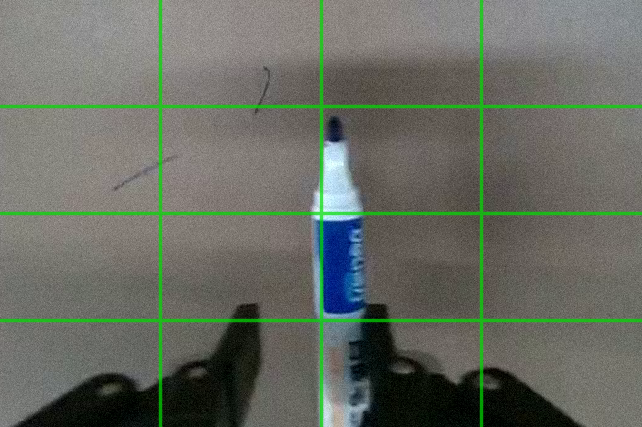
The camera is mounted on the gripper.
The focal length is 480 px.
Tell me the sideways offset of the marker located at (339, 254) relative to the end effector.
right by 0.008 m
